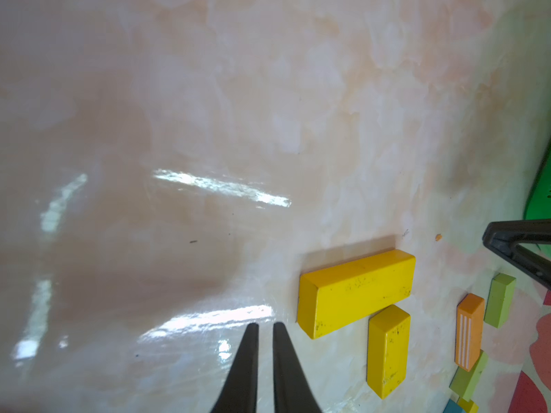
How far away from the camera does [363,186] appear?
14.5 cm

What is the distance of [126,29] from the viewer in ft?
0.235

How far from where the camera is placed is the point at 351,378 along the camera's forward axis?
0.180m

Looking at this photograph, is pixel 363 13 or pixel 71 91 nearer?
pixel 71 91

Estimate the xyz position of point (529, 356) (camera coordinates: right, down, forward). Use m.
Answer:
(0.568, 0.315, 0.542)

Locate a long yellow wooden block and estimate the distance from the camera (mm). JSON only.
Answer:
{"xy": [356, 291], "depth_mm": 136}

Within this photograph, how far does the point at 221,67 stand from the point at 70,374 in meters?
0.120

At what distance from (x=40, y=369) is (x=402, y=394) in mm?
285

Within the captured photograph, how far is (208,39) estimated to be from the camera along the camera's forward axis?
0.085 m

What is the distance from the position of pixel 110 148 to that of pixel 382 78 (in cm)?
14.2

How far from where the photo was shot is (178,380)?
0.343 feet

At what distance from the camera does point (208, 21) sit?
3.29 inches

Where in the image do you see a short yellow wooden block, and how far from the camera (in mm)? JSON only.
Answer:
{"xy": [387, 351], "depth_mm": 170}

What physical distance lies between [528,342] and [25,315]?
79.9 centimetres

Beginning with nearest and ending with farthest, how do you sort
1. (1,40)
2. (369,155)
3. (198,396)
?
(1,40) → (198,396) → (369,155)

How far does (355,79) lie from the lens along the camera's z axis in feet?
0.412

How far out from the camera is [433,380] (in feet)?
0.881

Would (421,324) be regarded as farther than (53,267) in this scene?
Yes

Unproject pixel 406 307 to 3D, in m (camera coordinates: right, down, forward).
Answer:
(0.112, 0.081, 0.203)
